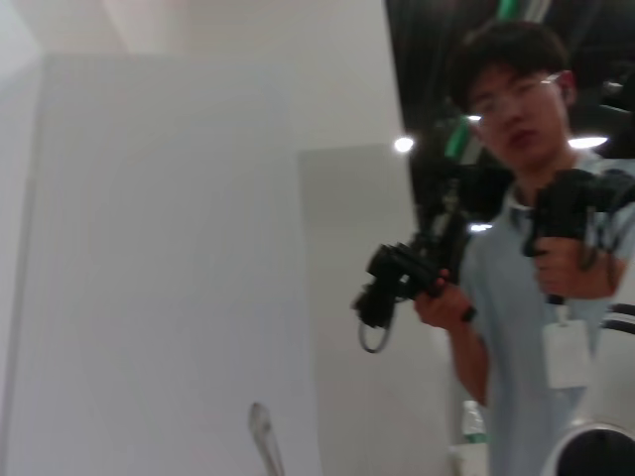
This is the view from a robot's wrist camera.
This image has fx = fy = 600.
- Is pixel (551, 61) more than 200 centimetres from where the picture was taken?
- no
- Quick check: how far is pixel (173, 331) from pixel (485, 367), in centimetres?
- 59.1 centimetres
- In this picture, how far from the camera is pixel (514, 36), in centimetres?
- 97.9 centimetres
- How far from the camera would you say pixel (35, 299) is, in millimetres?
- 786 millimetres
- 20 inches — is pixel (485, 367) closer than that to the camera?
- no
